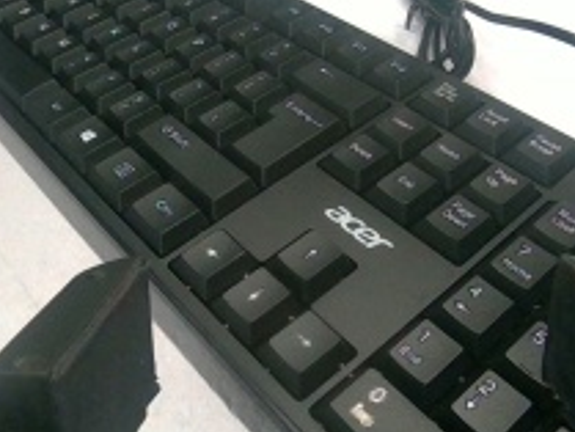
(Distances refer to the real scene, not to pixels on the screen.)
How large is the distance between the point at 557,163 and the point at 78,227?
153 mm

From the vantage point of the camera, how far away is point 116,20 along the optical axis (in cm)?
26.3

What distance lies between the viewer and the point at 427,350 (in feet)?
0.456

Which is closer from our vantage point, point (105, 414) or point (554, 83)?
point (105, 414)

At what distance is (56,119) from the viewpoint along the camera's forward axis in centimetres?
21.4

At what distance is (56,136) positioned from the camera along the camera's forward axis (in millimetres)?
210

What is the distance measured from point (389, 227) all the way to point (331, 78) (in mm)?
69

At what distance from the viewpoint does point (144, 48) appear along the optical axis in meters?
0.239

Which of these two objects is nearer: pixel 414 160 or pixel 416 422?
pixel 416 422

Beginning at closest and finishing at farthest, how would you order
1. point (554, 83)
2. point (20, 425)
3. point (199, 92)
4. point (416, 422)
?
point (20, 425), point (416, 422), point (199, 92), point (554, 83)

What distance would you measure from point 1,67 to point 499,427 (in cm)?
22.5

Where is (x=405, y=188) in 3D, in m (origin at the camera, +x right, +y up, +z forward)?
(0.035, 0.008, 0.176)

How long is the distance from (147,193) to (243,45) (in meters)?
0.078

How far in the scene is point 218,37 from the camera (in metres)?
0.244

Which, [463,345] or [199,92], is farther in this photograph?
[199,92]

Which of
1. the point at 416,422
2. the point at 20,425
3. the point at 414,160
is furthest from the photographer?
the point at 414,160

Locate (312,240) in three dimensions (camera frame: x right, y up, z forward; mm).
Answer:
(7, -7, 166)

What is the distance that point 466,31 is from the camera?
8.96 inches

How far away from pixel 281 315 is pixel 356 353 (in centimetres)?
2.2

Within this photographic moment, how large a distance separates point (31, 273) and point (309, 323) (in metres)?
0.096

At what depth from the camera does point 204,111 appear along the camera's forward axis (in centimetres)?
21.3

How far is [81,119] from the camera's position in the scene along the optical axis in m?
0.213

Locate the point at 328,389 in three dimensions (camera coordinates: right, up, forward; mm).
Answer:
(10, -41, 138)
